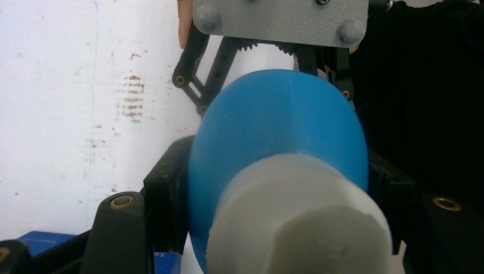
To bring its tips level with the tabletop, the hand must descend 27.6 centimetres.
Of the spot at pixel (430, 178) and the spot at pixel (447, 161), the spot at pixel (447, 161) is higher.
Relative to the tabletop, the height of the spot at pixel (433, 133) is 2.2 centimetres.
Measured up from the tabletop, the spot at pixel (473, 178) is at 6.1 centimetres.
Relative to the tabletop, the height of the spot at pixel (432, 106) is 1.7 centimetres.
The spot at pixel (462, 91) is 4.7 centimetres above the tabletop.
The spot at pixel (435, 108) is 2.1 centimetres above the tabletop.
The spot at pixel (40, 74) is 0.0 centimetres above the tabletop.
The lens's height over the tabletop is 38.7 centimetres.
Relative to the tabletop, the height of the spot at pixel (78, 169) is 0.0 centimetres.
